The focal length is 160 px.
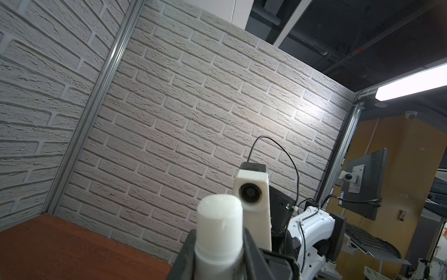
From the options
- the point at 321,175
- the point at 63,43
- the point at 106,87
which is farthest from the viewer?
the point at 321,175

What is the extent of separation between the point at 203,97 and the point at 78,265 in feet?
2.13

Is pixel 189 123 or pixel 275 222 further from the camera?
pixel 189 123

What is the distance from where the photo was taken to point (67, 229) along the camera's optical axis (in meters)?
0.55

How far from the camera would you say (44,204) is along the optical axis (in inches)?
23.51

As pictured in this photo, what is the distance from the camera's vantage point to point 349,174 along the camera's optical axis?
0.68m

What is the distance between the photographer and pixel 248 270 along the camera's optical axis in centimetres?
6.7

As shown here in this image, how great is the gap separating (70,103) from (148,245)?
1.905ft

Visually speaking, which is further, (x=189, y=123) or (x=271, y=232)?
(x=189, y=123)

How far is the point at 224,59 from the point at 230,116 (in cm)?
22.4

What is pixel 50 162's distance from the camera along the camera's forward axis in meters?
0.56

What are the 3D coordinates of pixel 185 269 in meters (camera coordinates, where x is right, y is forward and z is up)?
(-0.014, 0.067, -0.049)

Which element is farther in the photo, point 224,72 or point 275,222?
point 224,72

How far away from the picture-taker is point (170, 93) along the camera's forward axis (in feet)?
2.14

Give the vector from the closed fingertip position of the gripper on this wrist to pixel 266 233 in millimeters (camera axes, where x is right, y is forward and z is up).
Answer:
(49, 69, -33)

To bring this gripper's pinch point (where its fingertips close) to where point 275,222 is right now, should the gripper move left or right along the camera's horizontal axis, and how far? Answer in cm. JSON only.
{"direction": "right", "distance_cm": 8.0}

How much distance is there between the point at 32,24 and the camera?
14.69 inches

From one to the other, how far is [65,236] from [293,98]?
0.98 metres

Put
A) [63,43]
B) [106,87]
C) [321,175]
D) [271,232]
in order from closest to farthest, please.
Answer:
[271,232], [63,43], [106,87], [321,175]

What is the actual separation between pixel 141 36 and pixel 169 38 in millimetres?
112

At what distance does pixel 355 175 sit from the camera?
694 mm

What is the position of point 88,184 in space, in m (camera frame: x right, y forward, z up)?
(-0.533, 0.638, -0.146)

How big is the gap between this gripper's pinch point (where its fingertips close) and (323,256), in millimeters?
465

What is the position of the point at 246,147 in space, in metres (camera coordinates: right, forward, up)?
(0.113, 0.679, -0.005)

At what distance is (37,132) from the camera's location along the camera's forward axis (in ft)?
1.58

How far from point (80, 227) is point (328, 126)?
1.09 meters

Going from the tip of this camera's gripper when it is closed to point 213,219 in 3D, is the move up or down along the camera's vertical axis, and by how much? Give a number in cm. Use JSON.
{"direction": "up", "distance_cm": 2.0}
